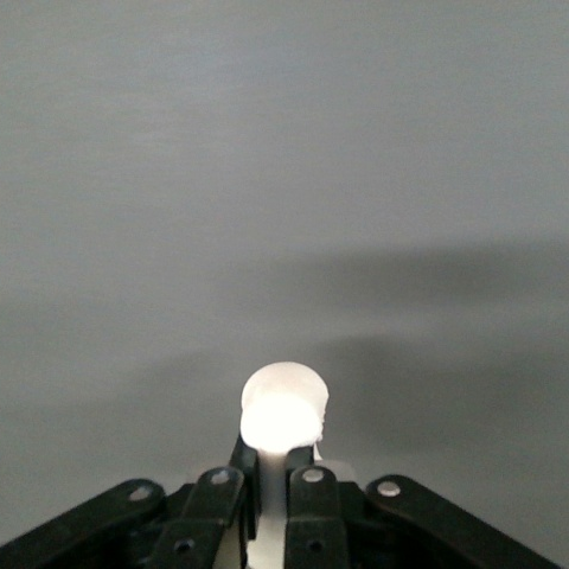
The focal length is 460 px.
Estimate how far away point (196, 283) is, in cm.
22.8
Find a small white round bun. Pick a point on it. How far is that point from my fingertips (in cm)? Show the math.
Where the fingertips would meet: at (279, 463), depth ≈ 16.4 cm
Small white round bun: at (285, 396), depth ≈ 13.8 cm
Forward = object depth − fingertip depth = 13.8 − 16.4 = -2.6 cm
Right of the fingertips ≈ 0.3 cm
Down from the fingertips ≈ -3.0 cm
Straight-line distance = √(forward² + right² + down²) = √((-2.6)² + 0.3² + (-3.0)²) = 4.0 cm
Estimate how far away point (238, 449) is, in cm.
13.8
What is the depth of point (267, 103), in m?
0.207
